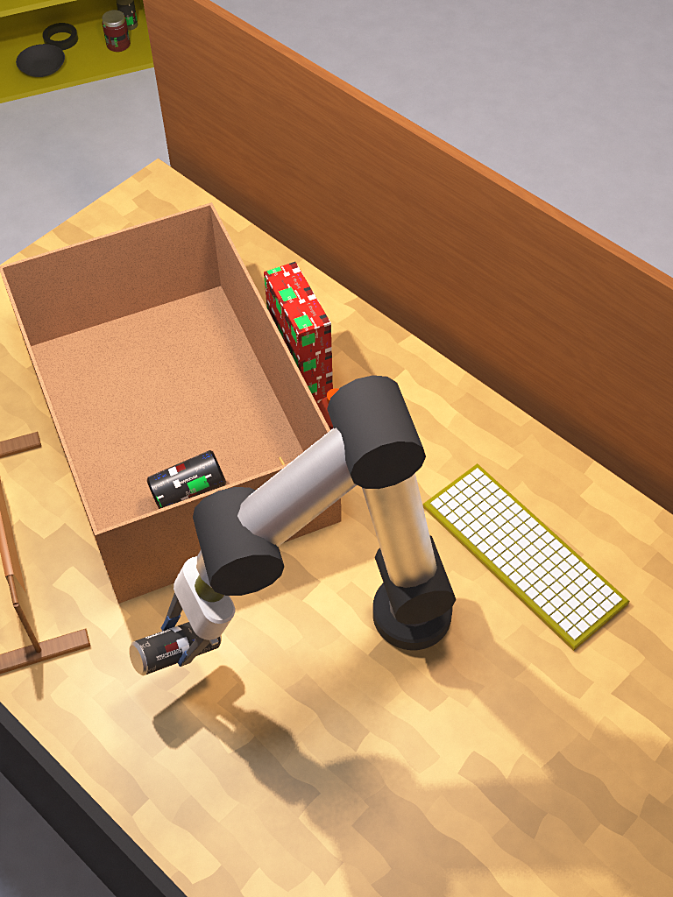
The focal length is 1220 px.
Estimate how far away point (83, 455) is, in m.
2.185
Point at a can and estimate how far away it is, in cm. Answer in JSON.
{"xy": [187, 479], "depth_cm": 204.3}
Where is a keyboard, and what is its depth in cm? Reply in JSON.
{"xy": [526, 556], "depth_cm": 203.7}
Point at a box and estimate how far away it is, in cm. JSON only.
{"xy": [301, 326], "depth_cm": 206.6}
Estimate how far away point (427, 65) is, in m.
3.828
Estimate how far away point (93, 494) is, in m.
2.137
